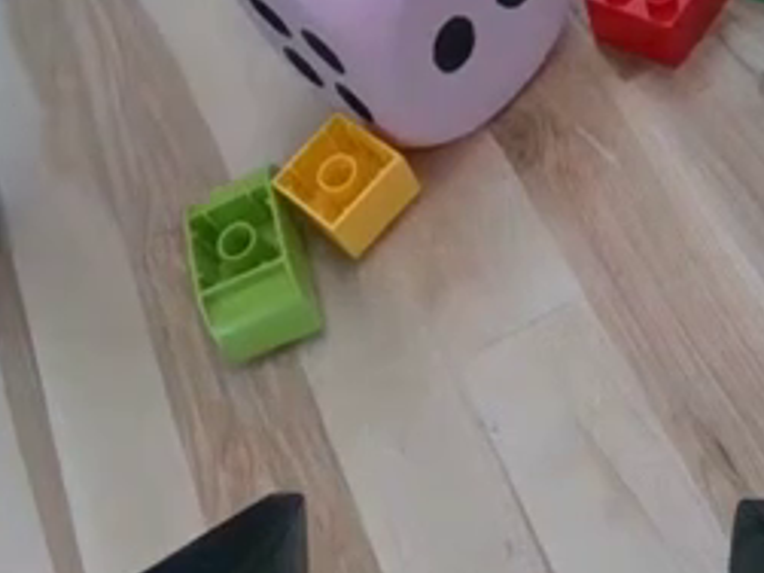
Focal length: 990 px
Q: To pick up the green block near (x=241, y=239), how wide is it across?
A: 3.6 cm
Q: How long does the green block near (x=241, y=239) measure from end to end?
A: 5.5 cm
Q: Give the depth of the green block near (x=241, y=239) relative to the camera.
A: 31.5 cm
